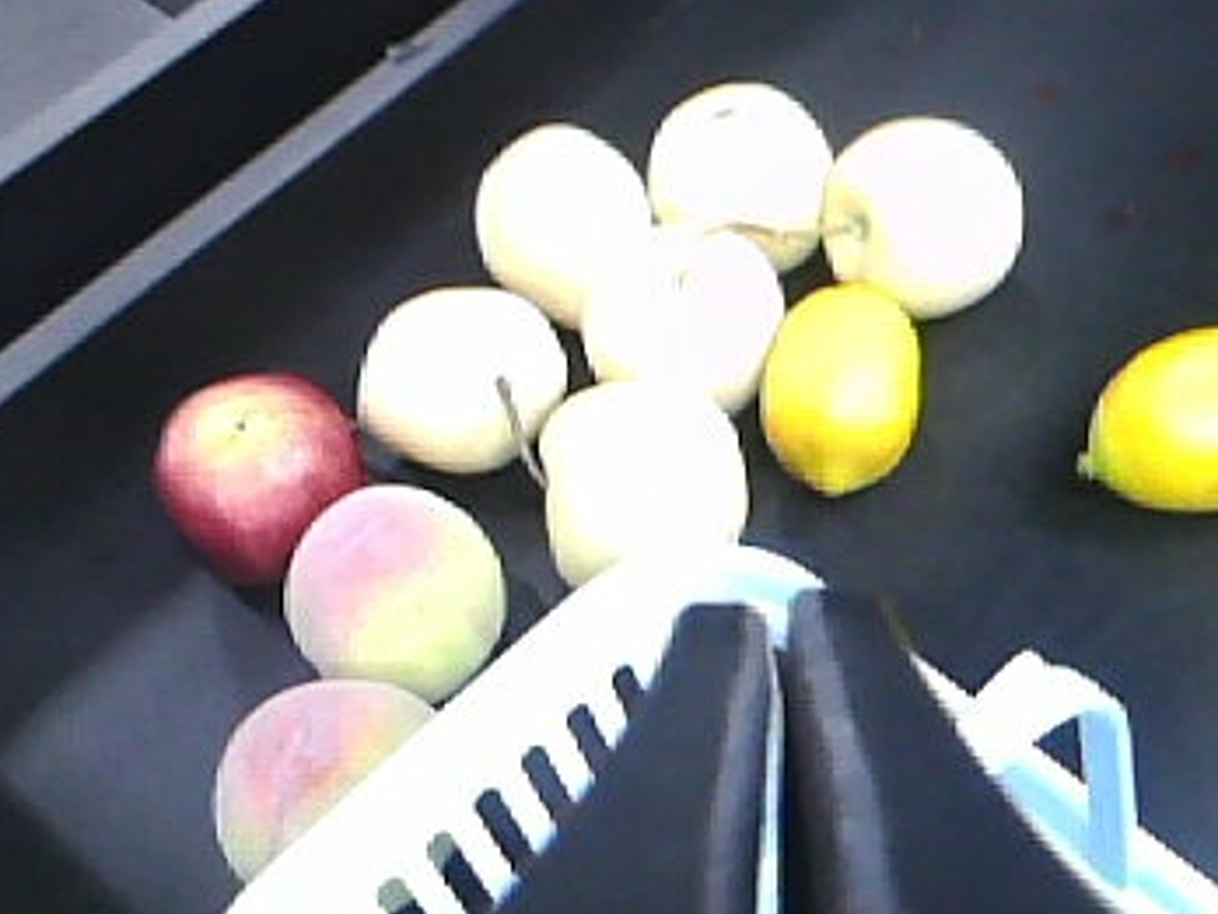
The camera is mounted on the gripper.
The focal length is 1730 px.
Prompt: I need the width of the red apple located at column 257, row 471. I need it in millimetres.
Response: ~73mm

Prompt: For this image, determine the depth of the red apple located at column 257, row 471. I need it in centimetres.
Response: ~64.8cm

